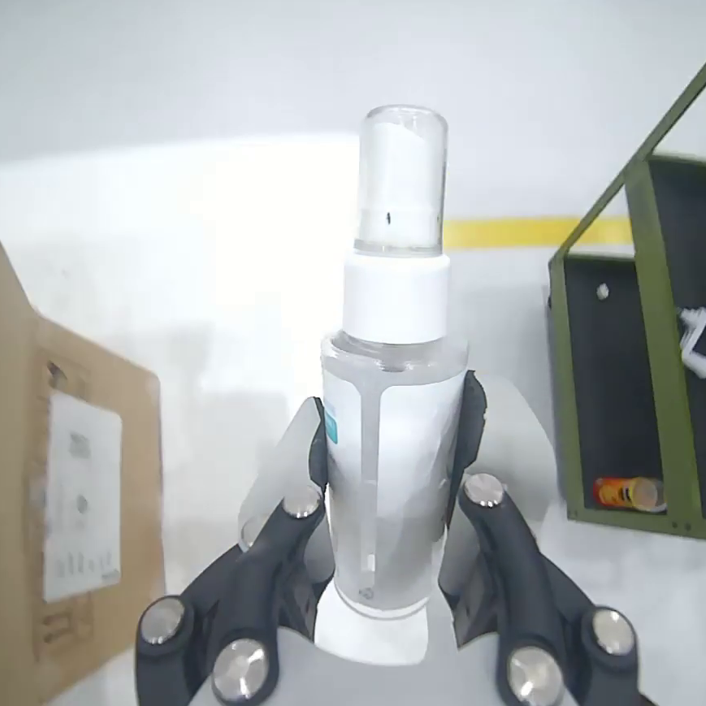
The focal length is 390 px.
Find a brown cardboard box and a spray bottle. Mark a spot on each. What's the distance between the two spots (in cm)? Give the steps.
Brown cardboard box: at (62, 503), depth: about 23.6 cm
Spray bottle: at (395, 372), depth: about 9.2 cm
Gap across the image: about 22.0 cm
Depth gap = 23.6 - 9.2 = 14.4 cm
Distance = sqrt(gap across the image^2 + depth gap^2) = sqrt(22.0^2 + 14.4^2) = 26.3 cm
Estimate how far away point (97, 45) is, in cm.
121.4
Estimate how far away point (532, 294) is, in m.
1.085
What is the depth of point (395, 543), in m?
0.113
